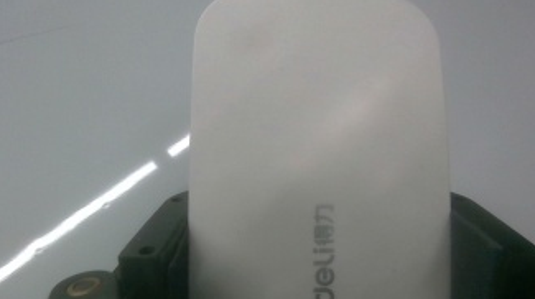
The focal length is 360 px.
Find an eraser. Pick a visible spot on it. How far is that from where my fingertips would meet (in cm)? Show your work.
Where the fingertips would meet: at (310, 214), depth ≈ 11.4 cm
Eraser: at (318, 181), depth ≈ 8.2 cm
Ahead = object depth − fingertip depth = 8.2 − 11.4 = -3.2 cm
Right of the fingertips ≈ -0.1 cm
Down from the fingertips ≈ -1.0 cm
Straight-line distance = √(ahead² + right² + down²) = √((-3.2)² + (-0.1)² + (-1.0)²) = 3.4 cm
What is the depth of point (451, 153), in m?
0.211
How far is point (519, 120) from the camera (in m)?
0.231
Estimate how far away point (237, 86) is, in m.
0.084
